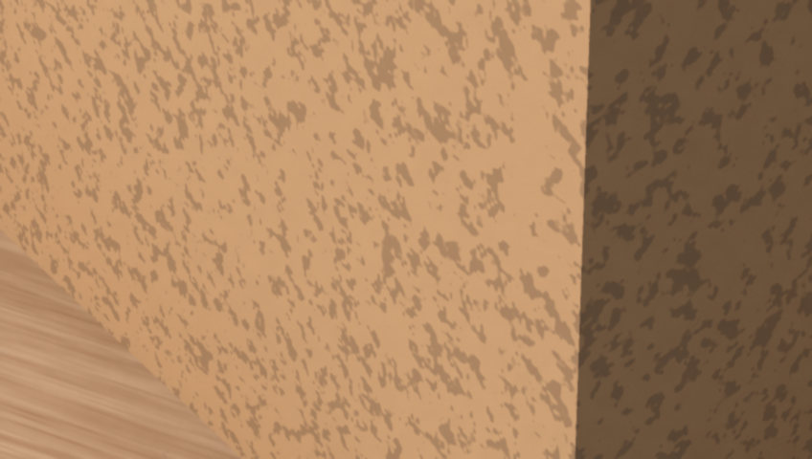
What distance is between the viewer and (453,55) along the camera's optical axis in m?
0.355

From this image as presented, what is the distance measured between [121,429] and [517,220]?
0.530ft

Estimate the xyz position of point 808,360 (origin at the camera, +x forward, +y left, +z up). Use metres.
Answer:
(0.397, -0.071, -0.023)

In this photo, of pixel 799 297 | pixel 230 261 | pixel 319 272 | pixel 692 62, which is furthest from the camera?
pixel 230 261

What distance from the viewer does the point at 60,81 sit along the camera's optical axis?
0.489 m

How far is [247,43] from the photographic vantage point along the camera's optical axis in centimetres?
41.1

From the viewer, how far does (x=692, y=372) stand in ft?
1.237

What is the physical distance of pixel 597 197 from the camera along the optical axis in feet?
1.118

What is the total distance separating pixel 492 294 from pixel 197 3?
0.091 meters

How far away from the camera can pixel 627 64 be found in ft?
1.086

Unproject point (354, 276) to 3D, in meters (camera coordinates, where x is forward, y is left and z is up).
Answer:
(0.409, 0.009, -0.009)

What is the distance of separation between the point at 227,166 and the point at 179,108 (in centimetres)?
1.8

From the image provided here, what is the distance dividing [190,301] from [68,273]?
0.205 ft

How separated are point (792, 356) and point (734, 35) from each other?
0.074 metres

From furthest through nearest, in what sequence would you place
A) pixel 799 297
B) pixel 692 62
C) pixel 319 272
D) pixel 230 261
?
pixel 230 261 > pixel 319 272 > pixel 799 297 > pixel 692 62

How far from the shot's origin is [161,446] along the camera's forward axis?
19.10 inches

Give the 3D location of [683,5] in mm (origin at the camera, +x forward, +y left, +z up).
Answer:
(332, -41, 33)

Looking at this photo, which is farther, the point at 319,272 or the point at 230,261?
the point at 230,261

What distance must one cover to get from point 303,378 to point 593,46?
0.454ft

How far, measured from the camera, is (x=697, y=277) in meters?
0.366

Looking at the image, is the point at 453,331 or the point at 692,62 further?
the point at 453,331

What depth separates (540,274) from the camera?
14.04 inches
